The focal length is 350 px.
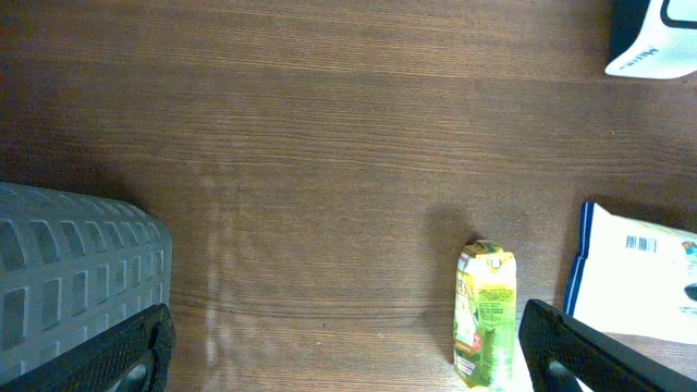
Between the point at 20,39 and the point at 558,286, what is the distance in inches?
25.43

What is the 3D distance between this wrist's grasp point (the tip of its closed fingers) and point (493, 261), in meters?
0.270

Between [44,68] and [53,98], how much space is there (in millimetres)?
35

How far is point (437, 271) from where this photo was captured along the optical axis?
38.1 centimetres

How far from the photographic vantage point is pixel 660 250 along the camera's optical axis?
380 mm

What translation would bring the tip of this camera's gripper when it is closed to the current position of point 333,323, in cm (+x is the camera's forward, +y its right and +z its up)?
(28.3, -1.7, -10.2)

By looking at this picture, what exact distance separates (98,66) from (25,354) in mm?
325

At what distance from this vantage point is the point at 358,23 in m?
0.387

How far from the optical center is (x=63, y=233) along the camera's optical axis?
0.210 m

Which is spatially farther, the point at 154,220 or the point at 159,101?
the point at 159,101

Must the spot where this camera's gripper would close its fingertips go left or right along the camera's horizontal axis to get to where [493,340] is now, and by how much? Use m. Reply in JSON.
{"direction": "right", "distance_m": 0.130}

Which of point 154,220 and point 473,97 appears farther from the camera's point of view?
point 473,97

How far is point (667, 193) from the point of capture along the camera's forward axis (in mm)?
386

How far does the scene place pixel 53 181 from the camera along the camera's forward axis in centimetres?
37.9

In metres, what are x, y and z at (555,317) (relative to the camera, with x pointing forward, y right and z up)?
(0.081, 0.047, -0.028)

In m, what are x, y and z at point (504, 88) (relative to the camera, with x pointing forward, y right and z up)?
(0.387, 0.170, 0.119)

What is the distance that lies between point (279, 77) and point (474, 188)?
24.4 cm

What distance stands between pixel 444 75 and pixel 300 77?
15.9 centimetres

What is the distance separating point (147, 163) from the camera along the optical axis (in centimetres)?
38.1

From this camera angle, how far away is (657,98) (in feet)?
1.274

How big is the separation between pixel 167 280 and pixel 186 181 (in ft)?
0.346

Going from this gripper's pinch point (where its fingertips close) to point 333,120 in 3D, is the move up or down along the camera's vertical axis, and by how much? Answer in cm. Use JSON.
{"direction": "up", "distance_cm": 11.7}

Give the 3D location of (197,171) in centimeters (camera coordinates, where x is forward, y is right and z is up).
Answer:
(38.1, -16.5, 2.8)

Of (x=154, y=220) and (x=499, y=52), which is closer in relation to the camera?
(x=154, y=220)

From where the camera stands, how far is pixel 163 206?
0.380 metres
